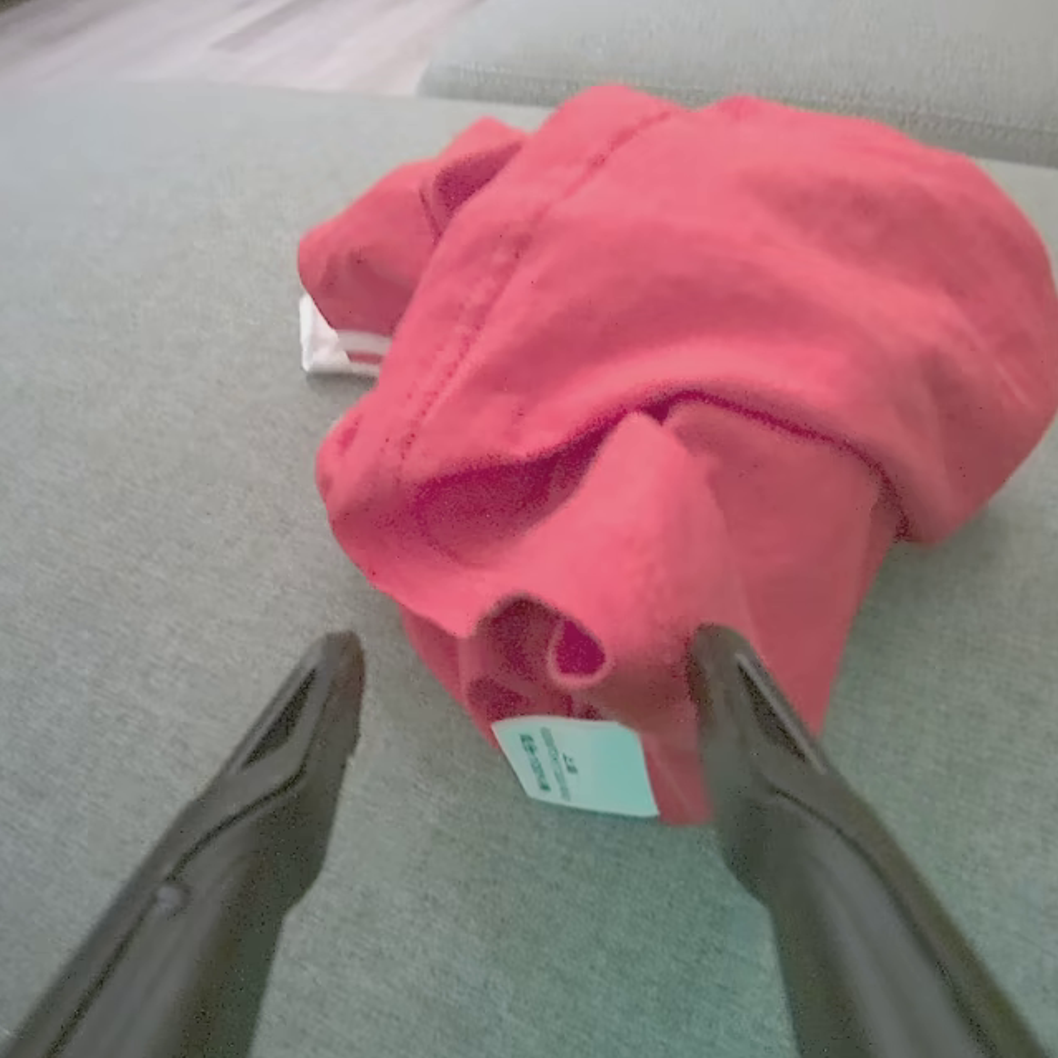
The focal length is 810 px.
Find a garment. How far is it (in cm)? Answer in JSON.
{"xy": [714, 313], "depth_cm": 14.9}
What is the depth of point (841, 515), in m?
0.15
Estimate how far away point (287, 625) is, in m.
0.22
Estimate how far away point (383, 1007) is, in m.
0.17
